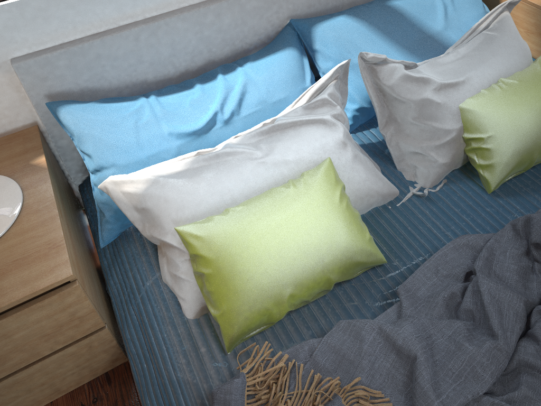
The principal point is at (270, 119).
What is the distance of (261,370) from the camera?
3.32 feet

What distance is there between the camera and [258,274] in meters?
1.10

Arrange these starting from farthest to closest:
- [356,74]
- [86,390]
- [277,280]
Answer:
[356,74] → [86,390] → [277,280]

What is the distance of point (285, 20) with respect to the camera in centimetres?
169

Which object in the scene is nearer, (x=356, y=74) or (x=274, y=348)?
(x=274, y=348)

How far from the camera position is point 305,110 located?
55.1 inches

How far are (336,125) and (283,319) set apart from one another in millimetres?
553

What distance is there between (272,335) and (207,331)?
0.53ft

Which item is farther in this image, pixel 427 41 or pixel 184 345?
pixel 427 41

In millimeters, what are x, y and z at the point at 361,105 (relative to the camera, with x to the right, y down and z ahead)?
(321, -47, 1623)

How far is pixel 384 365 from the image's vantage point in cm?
98

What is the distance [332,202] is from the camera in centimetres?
121

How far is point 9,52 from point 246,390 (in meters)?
1.10

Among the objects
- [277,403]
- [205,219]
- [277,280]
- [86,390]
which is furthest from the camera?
[86,390]

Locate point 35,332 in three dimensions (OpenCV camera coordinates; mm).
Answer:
(-561, 509, 1102)

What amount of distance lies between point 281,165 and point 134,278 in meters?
0.52

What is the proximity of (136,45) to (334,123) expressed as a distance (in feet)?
2.20

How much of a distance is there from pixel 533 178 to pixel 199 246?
106 cm

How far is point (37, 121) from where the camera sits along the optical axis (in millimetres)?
1490

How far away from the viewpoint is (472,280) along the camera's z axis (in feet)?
3.67

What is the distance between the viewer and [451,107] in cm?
143

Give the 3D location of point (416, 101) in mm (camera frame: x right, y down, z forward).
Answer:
(454, -54, 1433)

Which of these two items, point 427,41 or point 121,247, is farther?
point 427,41
